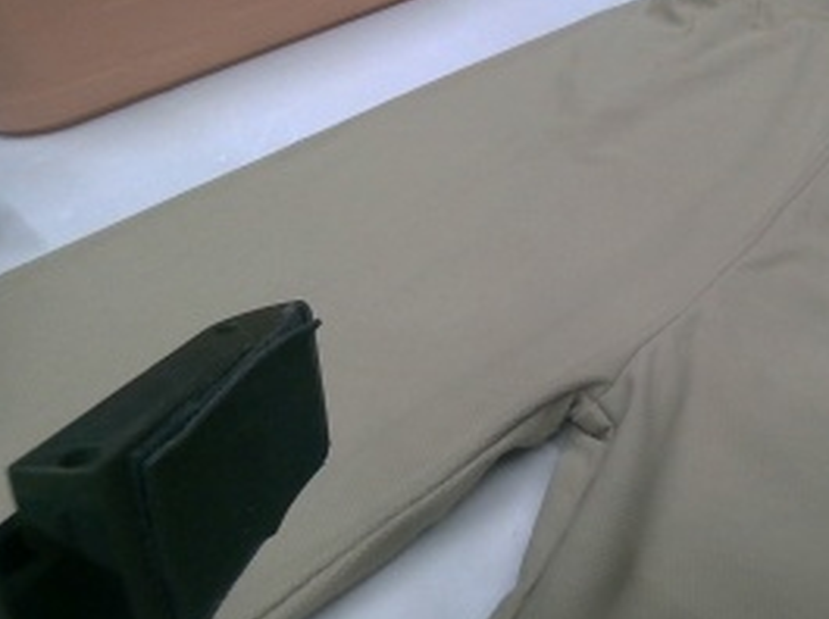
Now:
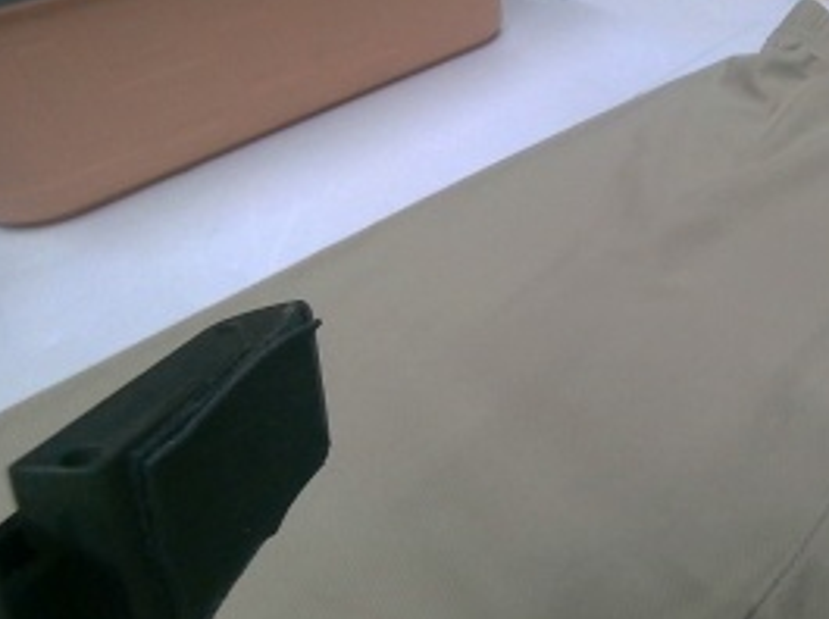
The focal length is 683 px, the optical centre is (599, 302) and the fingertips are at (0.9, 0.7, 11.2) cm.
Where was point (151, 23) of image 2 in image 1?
out of view
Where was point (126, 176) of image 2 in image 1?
[113, 91]
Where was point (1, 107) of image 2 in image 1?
[1, 18]
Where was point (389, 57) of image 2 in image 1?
out of view
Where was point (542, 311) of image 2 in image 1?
[492, 177]
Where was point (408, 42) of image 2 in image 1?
out of view
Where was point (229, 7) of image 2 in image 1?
out of view
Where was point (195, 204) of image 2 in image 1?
[179, 114]
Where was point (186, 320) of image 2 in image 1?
[179, 196]
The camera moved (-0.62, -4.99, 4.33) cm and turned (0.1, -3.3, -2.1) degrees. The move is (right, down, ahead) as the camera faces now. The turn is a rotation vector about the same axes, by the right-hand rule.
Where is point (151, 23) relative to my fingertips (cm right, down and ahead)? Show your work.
In image 1: out of view, so can't triangulate
Depth ≈ 24.1 cm
Right of the camera ≈ -16.0 cm
Down from the camera ≈ -10.0 cm
From the fingertips = (right, down, depth) - fingertips = (-16.0, -10.0, 24.1) - (0.9, 0.7, 11.2) = (-16.9, -10.7, 12.9) cm
Is that point where the fingertips would close? no
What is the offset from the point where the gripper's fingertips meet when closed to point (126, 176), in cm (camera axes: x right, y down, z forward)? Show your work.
In image 1: (113, 91)
Lens distortion: small
Corrected for the turn = (113, 91) rotated by (-0.1, 3.3, 2.1) degrees = (178, 84)
Parallax in y = 84 - 176 = -92 px
Pixels from centre = 84 - 302 = -218 px
Depth = (focal length × move down - pixels from centre × move ahead) / parallax = (683 × (-4.99) - (-218) × 4.33) / (-92) = (-3408.17 - (-943.94)) / (-92) = -2464.23 / (-92) = 26.8 cm
Right of the camera ≈ -18.8 cm
Down from the camera ≈ -5.0 cm
From the fingertips = (right, down, depth) - fingertips = (-18.8, -5.0, 26.8) - (0.9, 0.7, 11.2) = (-19.7, -5.7, 15.6) cm
Is that point where the fingertips would close? no
